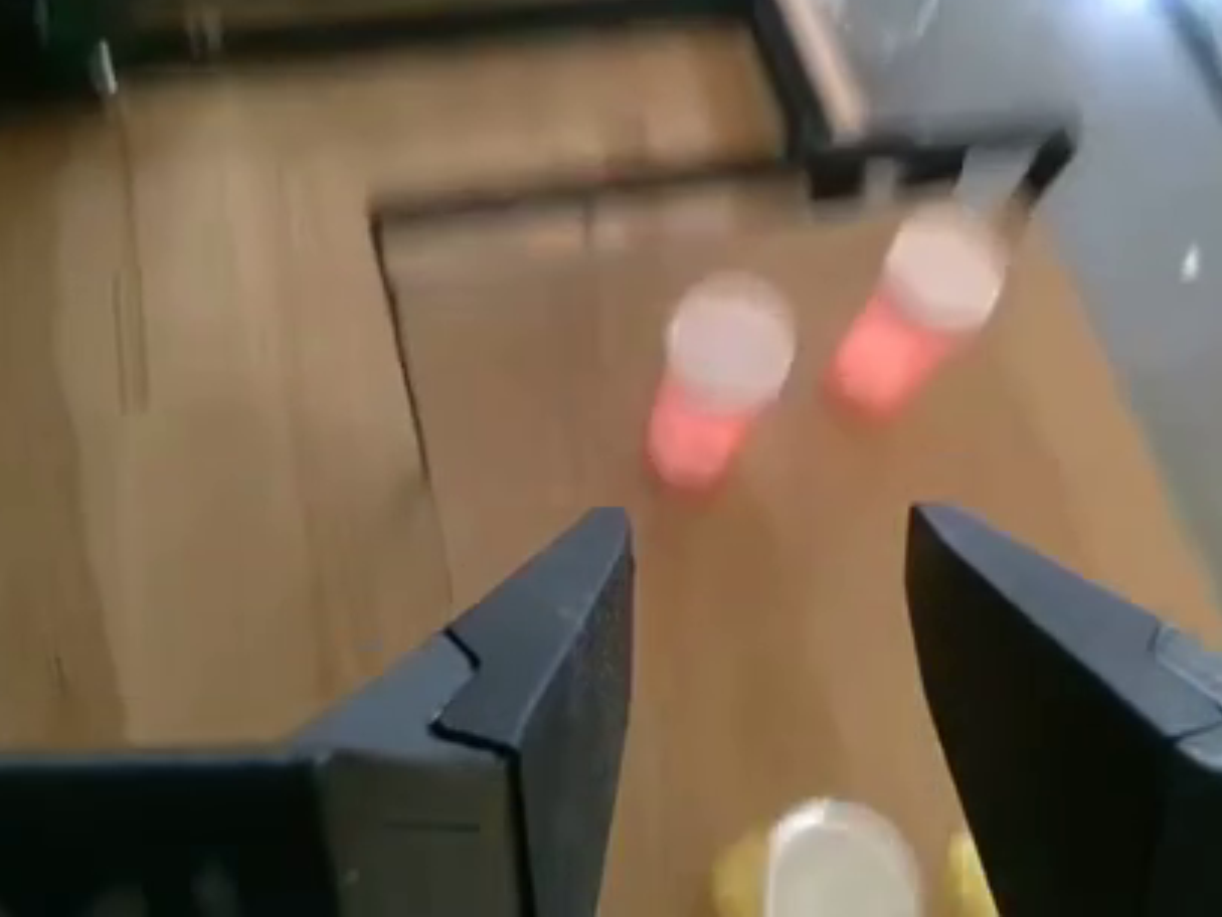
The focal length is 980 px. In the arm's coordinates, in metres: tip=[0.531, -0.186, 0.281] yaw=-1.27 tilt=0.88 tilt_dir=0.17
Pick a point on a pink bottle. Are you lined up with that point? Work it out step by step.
Pink bottle: at (728, 330)
Spot straight below the gripper: (652, 730)
Error right in the picture ≈ 0.007 m
Error up in the picture ≈ 0.070 m
Picture right, in the arm's axes = (cos(yaw), sin(yaw)) = (cos(-1.27), sin(-1.27)) = (0.296, -0.955)
Picture up, in the arm's axes = (-sin(yaw), cos(yaw)) = (0.955, 0.296)
Move = error right · picture right + error up · picture up = 0.007 · (0.296, -0.955) + 0.070 · (0.955, 0.296) = (0.069, 0.014) m
New position = tip + move = (0.531, -0.186) + (0.069, 0.014) = (0.600, -0.172) m
Distance to move = √(0.069² + 0.014²) = 0.070 m
Lined up (within 0.02 m)? 0.070 ≥ 0.02, so no
